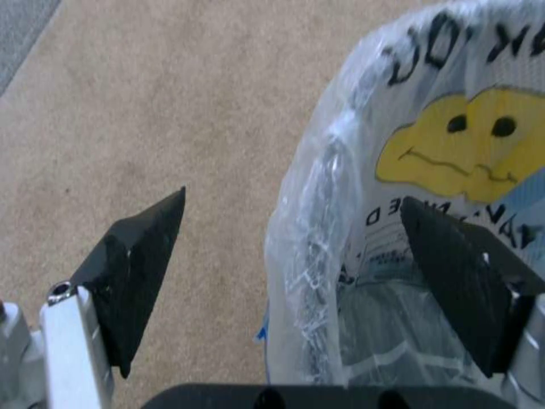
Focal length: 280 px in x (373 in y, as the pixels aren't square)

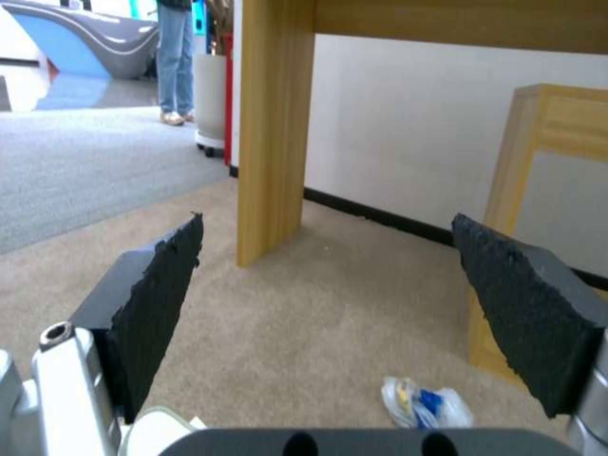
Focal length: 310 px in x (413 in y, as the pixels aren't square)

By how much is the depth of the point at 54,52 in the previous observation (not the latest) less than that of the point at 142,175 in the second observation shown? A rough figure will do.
103 cm.
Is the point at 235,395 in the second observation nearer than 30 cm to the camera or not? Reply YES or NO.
NO.
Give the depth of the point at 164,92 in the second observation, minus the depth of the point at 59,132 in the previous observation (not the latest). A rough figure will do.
219 cm.
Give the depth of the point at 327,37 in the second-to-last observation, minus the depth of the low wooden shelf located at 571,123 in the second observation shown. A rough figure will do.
-8 cm.
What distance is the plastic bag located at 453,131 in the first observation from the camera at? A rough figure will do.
~18 cm.
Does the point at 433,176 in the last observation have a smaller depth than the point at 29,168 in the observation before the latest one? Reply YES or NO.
NO.
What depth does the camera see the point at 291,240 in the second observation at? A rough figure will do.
~114 cm.
